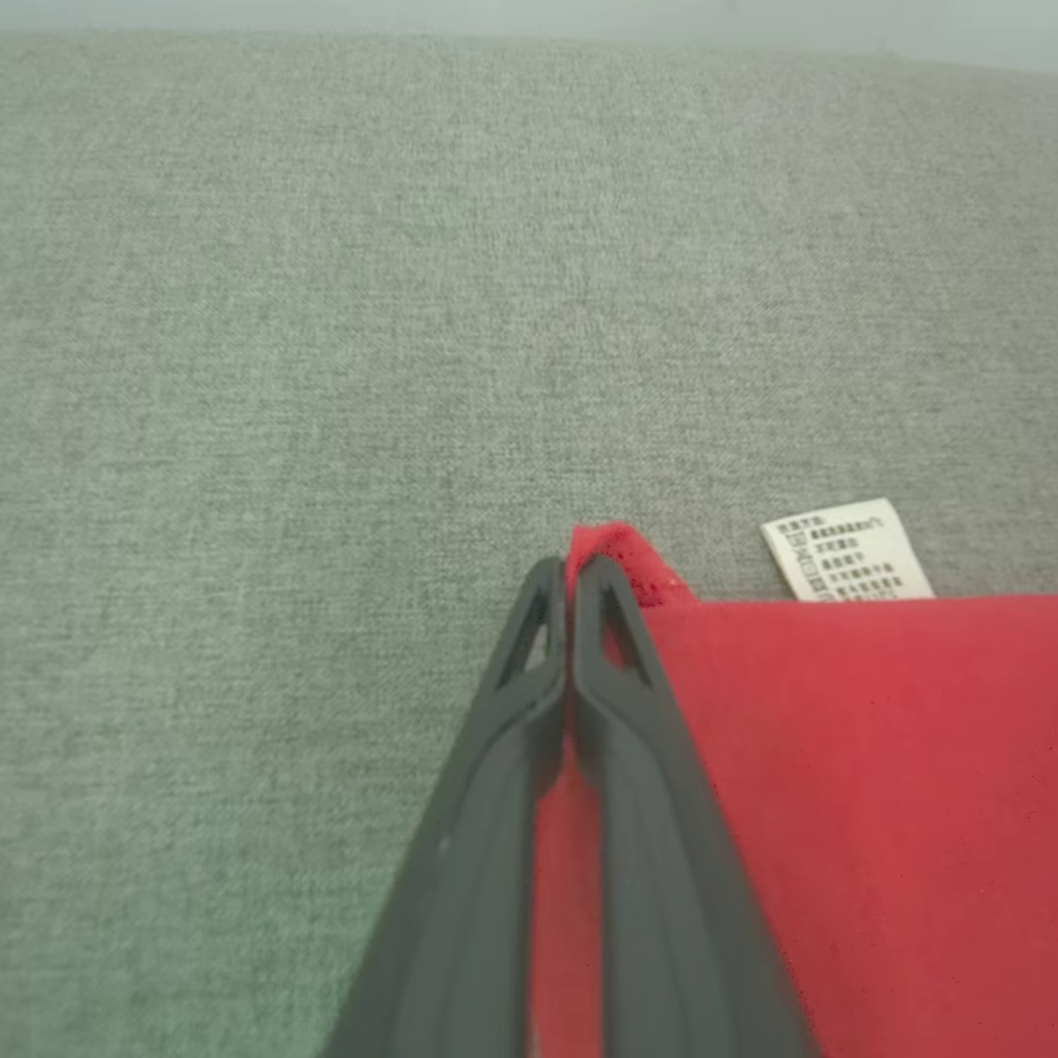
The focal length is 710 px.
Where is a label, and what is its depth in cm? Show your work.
Location: (845, 553)
Opposite edges: (838, 507), (853, 600)
Size in pixels = sqrt((853 - 838)**2 + (600 - 507)**2) = 94 px
Actual size ~ 1.7 cm
Distance from the camera = focal length * actual size / size in pixels = 710 * 1.7 / 94 = 12.8 cm
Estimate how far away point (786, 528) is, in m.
0.125
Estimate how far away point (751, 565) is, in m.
0.121
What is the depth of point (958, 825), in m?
0.105
